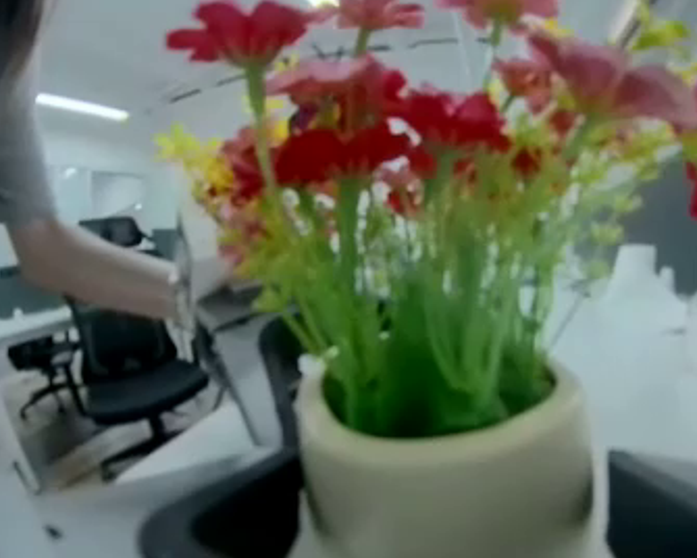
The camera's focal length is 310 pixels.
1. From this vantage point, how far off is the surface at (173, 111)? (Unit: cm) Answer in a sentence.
The camera sees the surface at (173, 111) at a depth of 458.9 cm.
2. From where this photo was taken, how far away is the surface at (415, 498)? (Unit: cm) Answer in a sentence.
The surface at (415, 498) has a depth from the camera of 6.9 cm.
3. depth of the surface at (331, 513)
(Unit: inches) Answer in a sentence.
The camera is separated from the surface at (331, 513) by 3.2 in.
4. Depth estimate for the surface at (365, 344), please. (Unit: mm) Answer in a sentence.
From the viewpoint of this photo, the surface at (365, 344) is 101 mm away.
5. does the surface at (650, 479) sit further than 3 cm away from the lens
Yes.
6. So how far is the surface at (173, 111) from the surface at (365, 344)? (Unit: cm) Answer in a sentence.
The segment joining the surface at (173, 111) and the surface at (365, 344) has a length of 588.3 cm.
